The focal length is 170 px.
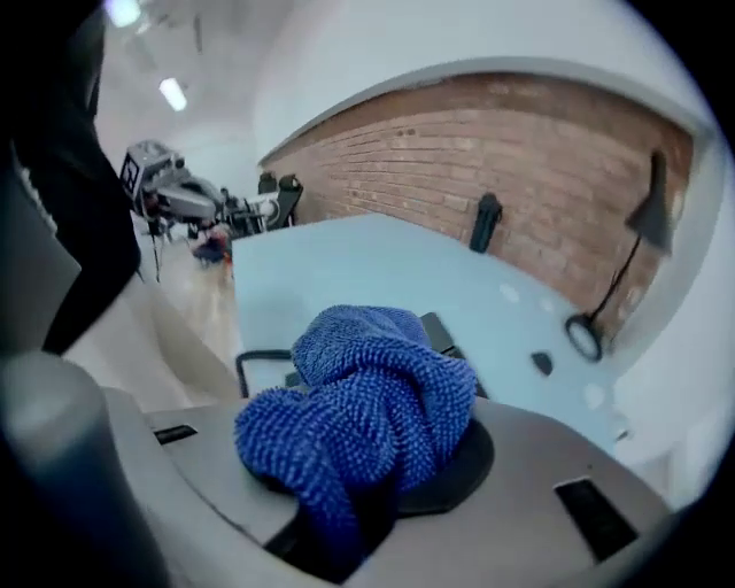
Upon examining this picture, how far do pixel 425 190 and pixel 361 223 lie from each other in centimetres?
34.3

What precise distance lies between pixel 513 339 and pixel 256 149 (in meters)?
4.641

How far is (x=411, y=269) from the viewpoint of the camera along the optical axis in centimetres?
45.9

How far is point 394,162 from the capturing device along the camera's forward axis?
78.4cm

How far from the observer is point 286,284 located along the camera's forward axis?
381mm

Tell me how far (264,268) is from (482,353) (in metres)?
0.544

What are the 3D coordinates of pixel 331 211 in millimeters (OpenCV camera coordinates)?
(-332, -739, 1474)

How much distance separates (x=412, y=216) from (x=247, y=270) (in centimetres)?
77.3

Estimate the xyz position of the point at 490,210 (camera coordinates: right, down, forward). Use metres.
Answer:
(0.411, -0.276, 0.477)

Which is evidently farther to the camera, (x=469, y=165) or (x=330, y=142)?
(x=330, y=142)

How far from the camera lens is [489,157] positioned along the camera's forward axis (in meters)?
0.451

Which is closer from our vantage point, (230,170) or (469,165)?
(469,165)

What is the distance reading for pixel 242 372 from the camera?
216mm

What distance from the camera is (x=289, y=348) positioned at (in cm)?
24.9

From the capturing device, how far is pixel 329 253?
51.6cm

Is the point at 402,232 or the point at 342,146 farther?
the point at 342,146

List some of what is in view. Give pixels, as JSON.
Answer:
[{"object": "blue cloth", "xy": [368, 402]}]

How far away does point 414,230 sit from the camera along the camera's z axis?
74.1cm
